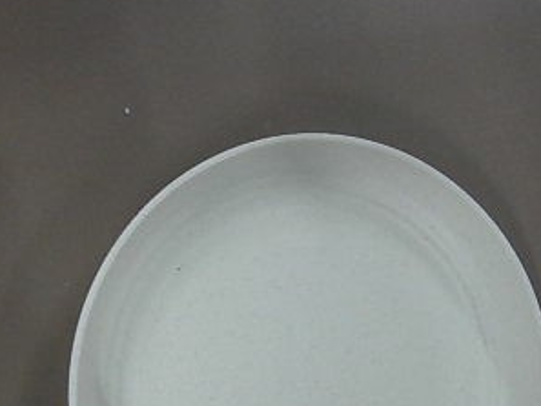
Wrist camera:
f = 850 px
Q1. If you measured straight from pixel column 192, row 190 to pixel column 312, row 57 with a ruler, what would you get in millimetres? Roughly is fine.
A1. About 81 mm.

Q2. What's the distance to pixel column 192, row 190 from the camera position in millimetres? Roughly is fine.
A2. About 327 mm.

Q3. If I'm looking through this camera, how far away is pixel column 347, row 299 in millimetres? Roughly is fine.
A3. About 344 mm.

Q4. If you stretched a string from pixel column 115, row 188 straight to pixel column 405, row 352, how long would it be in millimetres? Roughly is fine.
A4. About 135 mm.

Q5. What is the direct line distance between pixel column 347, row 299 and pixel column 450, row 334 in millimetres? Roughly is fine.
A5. About 48 mm.

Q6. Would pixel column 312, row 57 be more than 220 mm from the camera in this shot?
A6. Yes.

